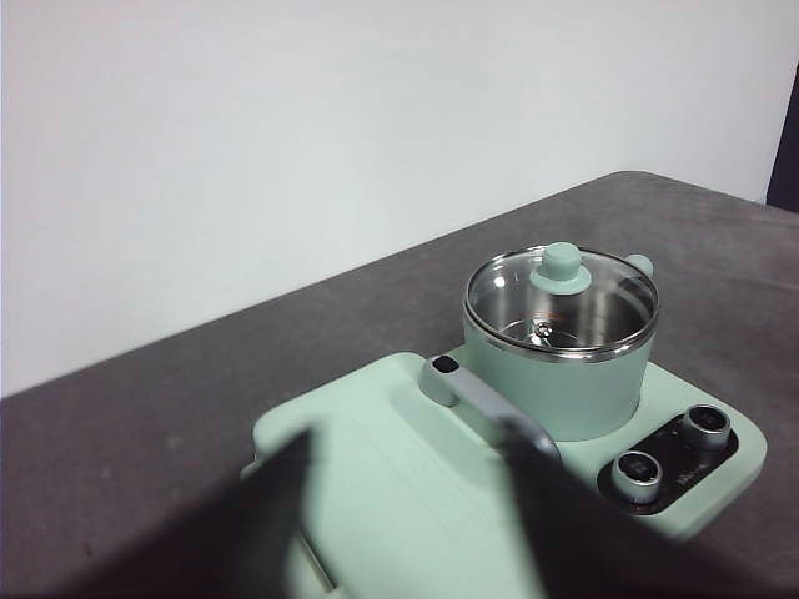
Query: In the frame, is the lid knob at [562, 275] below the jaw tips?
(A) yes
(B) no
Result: (B) no
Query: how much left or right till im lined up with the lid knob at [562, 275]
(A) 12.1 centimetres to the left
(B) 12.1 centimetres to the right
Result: (B) 12.1 centimetres to the right
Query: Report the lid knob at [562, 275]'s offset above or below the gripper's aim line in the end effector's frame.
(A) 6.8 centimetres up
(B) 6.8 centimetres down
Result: (B) 6.8 centimetres down
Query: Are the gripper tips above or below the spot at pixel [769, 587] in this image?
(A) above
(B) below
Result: (A) above
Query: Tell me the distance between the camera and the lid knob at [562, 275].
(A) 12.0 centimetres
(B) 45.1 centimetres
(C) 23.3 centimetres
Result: (B) 45.1 centimetres
